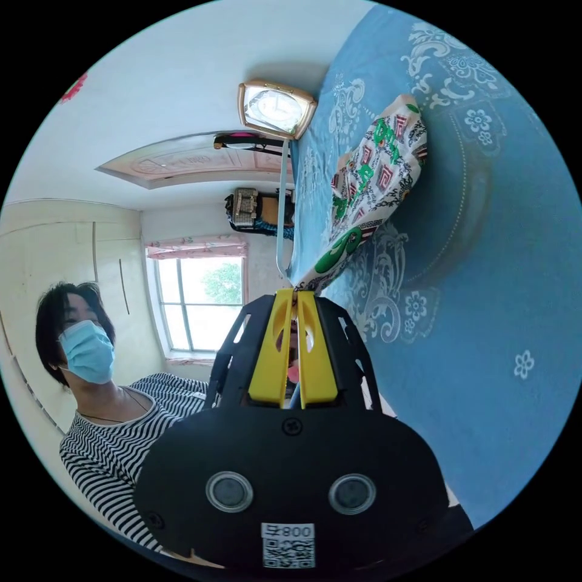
[request] Distance from camera to the surface at [324, 183] minus distance to the surface at [392, 264]: what is it?
(a) 14.0 inches (b) 6.6 inches (c) 9.6 inches
[reply] a
[request] From the camera's viewpoint, is the surface at [398, 270] closer in than the surface at [377, 365]?
(a) Yes (b) No
[reply] a
[request] Depth to the surface at [427, 354], please.
(a) 8.2 inches (b) 5.7 inches (c) 16.8 inches (d) 11.7 inches
[reply] a
